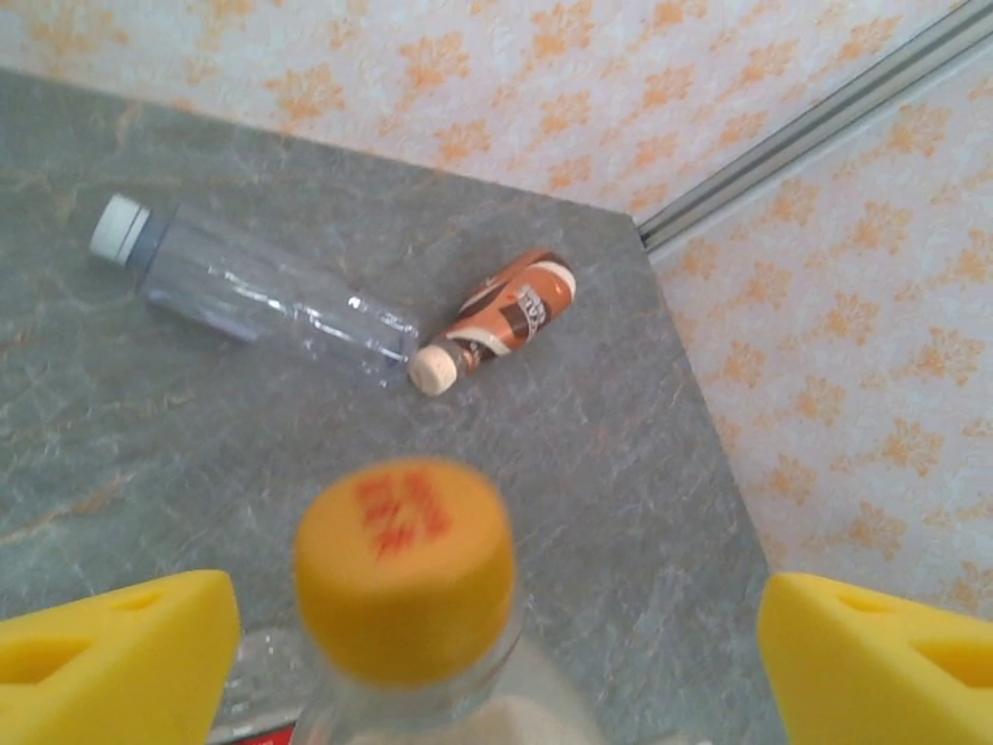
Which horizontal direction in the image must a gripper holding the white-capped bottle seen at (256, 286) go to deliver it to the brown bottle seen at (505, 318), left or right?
right
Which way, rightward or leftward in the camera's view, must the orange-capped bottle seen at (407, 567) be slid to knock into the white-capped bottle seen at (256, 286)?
leftward
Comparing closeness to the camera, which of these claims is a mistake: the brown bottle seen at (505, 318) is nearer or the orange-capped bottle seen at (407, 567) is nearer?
the brown bottle is nearer
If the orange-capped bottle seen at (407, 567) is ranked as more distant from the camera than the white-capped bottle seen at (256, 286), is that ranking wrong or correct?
wrong
